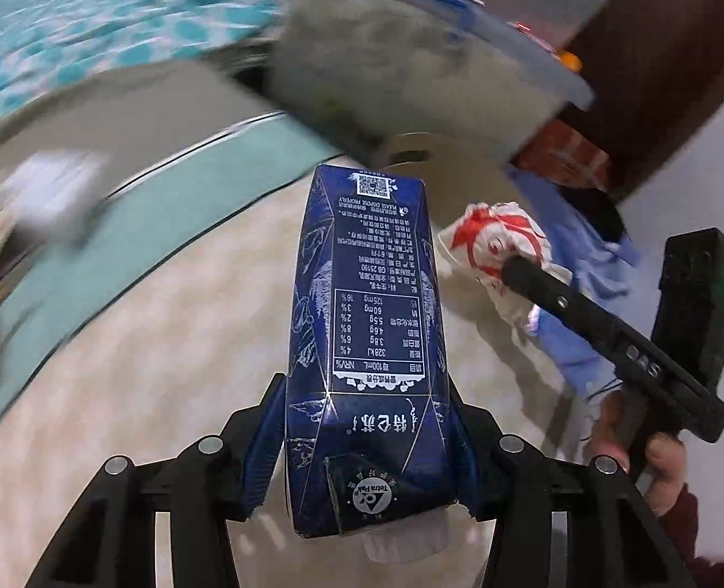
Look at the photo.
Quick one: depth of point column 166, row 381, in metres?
0.148 metres.
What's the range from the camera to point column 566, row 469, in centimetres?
The depth is 6.4 centimetres.
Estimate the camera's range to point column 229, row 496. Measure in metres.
Looks like 0.060 metres.
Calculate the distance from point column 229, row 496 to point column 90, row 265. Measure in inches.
7.3 inches or so.
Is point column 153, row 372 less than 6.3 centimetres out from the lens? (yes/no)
No
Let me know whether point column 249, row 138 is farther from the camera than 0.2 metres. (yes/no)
Yes
